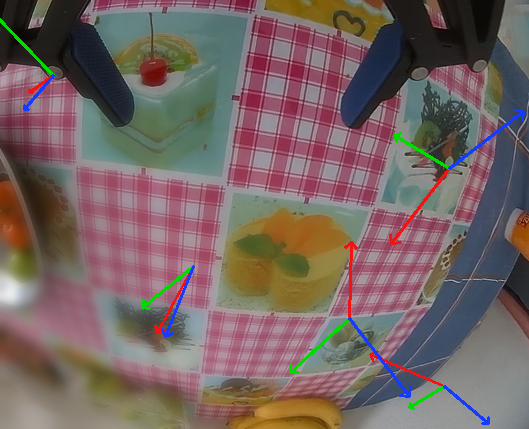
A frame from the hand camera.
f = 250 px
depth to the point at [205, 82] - 148 millimeters.
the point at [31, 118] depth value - 131 millimeters.
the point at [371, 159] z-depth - 186 millimeters.
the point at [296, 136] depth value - 172 millimeters.
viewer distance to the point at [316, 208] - 197 millimeters.
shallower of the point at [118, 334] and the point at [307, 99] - The point at [307, 99].
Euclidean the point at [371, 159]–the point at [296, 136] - 66 millimeters.
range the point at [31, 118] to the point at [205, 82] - 160 millimeters.
